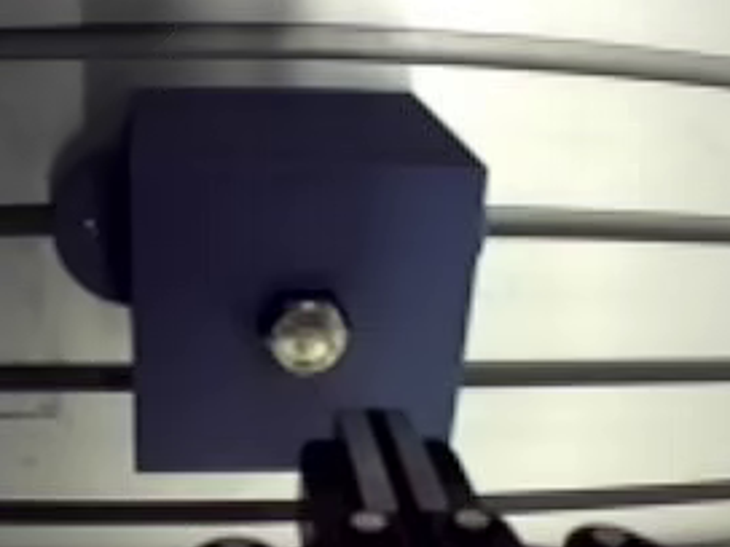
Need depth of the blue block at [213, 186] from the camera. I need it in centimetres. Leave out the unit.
20.7

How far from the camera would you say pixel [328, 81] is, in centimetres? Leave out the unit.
27.3

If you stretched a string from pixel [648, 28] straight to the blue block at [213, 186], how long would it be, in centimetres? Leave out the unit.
14.7

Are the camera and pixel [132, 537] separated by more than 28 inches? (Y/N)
N

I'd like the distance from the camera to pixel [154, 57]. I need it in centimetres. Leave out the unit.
26.3

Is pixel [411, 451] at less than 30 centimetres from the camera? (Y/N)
Y

